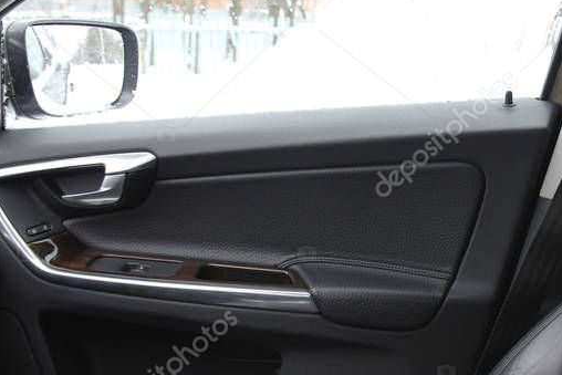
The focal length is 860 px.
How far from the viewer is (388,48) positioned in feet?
6.48

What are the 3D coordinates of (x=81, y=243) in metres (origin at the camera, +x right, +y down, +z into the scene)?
(-0.42, 0.12, 1.90)

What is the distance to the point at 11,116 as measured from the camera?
1922mm

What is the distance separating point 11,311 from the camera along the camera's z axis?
71.7 inches

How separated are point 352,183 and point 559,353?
701 mm

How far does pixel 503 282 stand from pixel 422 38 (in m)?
0.60

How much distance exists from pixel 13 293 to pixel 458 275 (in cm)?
91

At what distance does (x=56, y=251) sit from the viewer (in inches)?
73.1

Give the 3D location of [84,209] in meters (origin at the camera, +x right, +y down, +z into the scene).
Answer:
(-0.41, 0.05, 1.88)

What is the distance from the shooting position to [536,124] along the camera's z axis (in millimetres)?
1801

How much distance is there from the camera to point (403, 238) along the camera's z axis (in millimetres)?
1820

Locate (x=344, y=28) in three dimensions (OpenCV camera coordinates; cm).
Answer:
(15, -37, 201)

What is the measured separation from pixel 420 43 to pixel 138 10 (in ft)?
2.09

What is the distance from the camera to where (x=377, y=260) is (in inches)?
71.9

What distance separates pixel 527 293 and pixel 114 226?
879mm

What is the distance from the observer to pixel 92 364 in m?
1.89

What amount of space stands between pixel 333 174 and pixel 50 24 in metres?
0.67

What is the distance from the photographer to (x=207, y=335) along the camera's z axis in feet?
6.04
